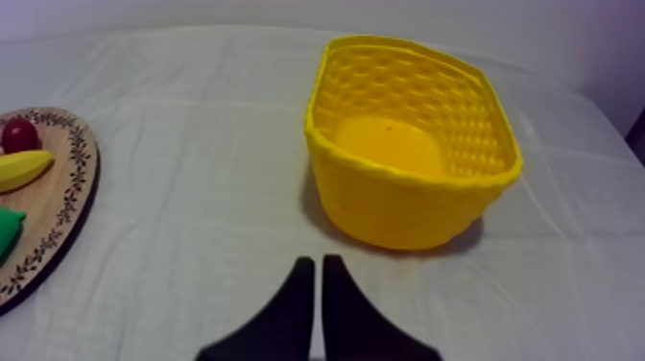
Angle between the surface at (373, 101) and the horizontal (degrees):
79
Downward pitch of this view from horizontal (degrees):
46
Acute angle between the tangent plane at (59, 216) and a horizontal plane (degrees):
10
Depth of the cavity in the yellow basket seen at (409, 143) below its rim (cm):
10.0
